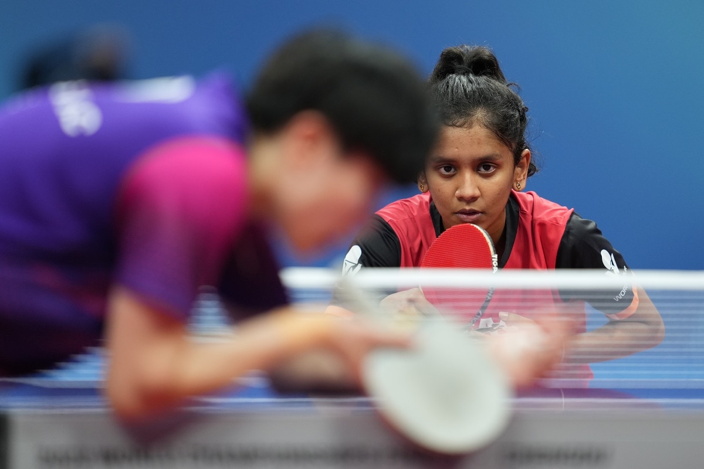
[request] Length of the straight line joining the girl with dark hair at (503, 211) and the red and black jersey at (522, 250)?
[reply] roughly 0.08 meters
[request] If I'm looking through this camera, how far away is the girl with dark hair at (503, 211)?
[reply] roughly 1.95 meters
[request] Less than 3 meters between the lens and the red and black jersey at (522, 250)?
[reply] yes
